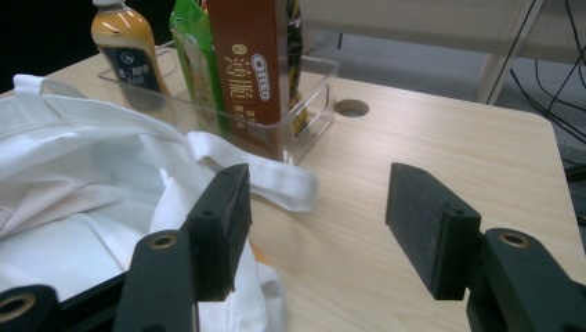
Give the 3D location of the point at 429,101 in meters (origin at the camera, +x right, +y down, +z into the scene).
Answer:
(0.198, -0.094, 0.434)

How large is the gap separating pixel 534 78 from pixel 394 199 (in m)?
2.135

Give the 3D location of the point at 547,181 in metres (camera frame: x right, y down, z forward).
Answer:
(0.265, 0.016, 0.310)

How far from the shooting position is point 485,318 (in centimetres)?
6.4

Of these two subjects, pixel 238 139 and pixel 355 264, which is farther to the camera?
pixel 238 139

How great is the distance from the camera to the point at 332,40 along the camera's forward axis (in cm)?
226.1

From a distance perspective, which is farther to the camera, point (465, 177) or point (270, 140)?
point (465, 177)

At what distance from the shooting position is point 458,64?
1.926 metres

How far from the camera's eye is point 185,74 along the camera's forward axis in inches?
13.14

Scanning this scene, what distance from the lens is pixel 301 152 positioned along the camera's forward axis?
0.342m

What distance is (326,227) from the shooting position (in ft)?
0.915

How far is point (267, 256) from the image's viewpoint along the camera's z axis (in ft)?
0.850

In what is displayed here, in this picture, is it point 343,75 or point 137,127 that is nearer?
point 137,127

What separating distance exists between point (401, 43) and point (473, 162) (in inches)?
84.58

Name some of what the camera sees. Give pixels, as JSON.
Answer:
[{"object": "white handle strap", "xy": [256, 172]}]

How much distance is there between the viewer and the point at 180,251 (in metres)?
0.061

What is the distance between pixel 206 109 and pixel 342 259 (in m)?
0.187

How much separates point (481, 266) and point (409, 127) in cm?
34.7
